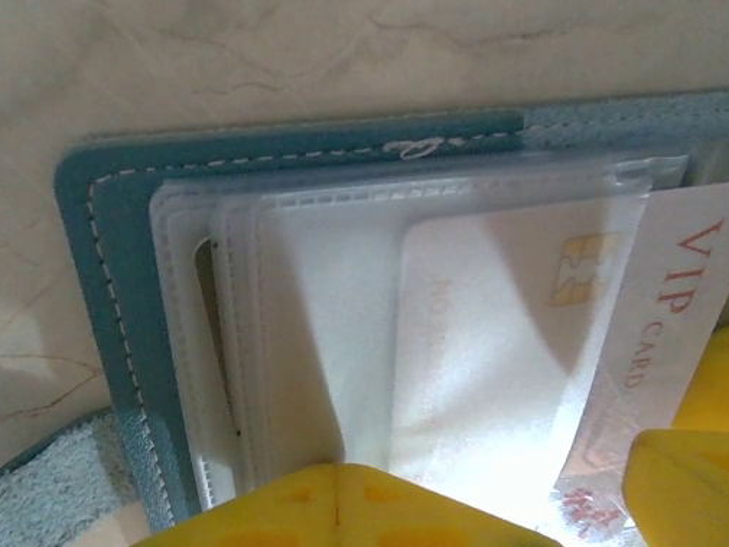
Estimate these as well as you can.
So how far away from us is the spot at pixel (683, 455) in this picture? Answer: 7.9cm
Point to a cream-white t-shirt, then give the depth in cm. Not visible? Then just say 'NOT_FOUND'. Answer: NOT_FOUND
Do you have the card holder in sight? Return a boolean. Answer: True
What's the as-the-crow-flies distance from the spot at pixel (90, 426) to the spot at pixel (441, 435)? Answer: 5.4cm
